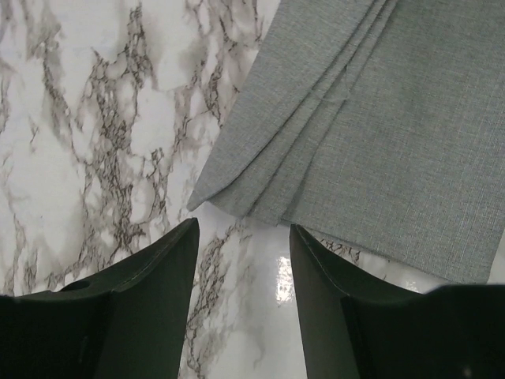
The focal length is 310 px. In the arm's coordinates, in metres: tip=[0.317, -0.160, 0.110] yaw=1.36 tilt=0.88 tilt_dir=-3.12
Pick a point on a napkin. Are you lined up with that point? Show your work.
Napkin: pixel (379, 142)
Where the gripper would land if lowered straight down: (276, 215)
Gap right in the picture ≈ 0.072 m
Gap up in the picture ≈ 0.053 m
Picture right, in the arm's axes = (cos(yaw), sin(yaw)) = (cos(1.36), sin(1.36)) = (0.209, 0.978)
Picture up, in the arm's axes = (-sin(yaw), cos(yaw)) = (-0.978, 0.209)
Move = gap right × picture right + gap up × picture up = 0.072 × (0.209, 0.978) + 0.053 × (-0.978, 0.209) = (-0.037, 0.081) m
Goal = tip + move = (0.317, -0.160) + (-0.037, 0.081) = (0.280, -0.079) m
Length of the move = √((-0.037)² + 0.081²) = 0.089 m
Lined up (within 0.02 m)? 0.089 ≥ 0.02, so no
